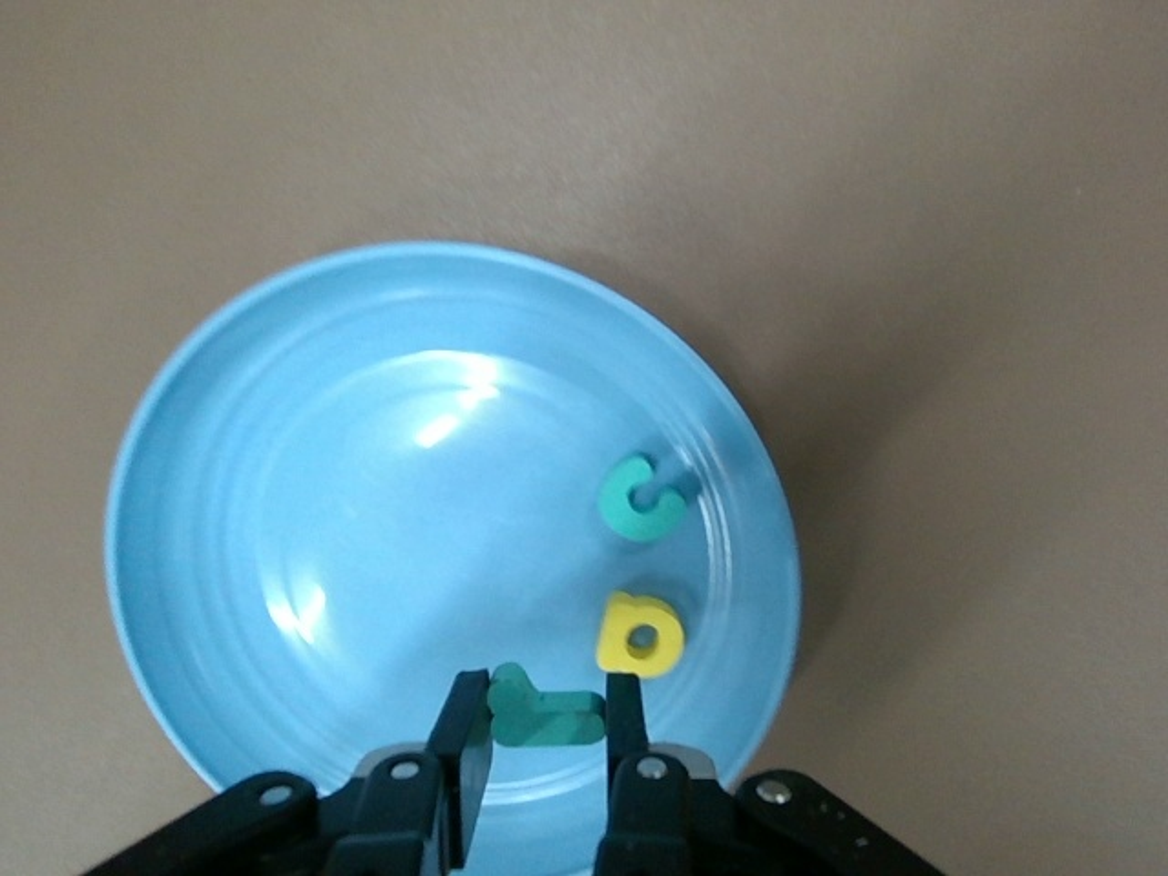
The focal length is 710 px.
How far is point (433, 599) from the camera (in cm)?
22.1
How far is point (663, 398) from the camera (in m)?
0.196
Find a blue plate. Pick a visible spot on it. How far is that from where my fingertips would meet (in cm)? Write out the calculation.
Where the fingertips would meet: pixel (545, 713), depth ≈ 16.4 cm
Blue plate: pixel (367, 460), depth ≈ 21.3 cm
Ahead = object depth - fingertip depth = 21.3 - 16.4 = 4.9 cm
Right of the fingertips ≈ -5.7 cm
Down from the fingertips ≈ -5.8 cm
Straight-line distance = √(ahead² + right² + down²) = √(4.9² + (-5.7)² + (-5.8)²) = 9.5 cm
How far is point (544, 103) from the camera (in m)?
0.194
